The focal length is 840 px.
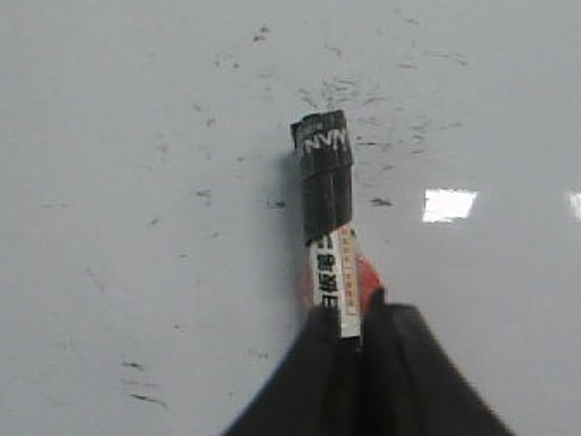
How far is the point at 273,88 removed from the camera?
331 millimetres

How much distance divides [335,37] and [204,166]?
72 millimetres

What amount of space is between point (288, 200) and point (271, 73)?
0.166ft

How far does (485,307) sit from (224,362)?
102 millimetres

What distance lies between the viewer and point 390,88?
0.327 meters

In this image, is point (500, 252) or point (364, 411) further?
point (500, 252)

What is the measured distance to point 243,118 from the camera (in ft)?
1.087

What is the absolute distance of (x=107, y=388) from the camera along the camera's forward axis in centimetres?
33.1

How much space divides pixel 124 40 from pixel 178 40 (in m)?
0.021

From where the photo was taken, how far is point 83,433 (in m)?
0.331

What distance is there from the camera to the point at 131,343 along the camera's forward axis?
33.1 centimetres

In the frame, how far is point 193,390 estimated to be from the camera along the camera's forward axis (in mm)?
329

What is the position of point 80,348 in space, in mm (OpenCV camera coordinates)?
(-79, 49, 333)

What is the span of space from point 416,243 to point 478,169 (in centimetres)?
3.8

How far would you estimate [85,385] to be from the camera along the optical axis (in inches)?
13.07

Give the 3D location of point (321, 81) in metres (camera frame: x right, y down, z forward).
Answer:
(0.012, -0.053, 0.329)

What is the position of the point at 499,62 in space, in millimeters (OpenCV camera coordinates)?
(82, -61, 325)

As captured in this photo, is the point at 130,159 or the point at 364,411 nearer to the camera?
the point at 364,411

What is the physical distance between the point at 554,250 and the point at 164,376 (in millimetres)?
157

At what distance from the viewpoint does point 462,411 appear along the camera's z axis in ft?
0.297
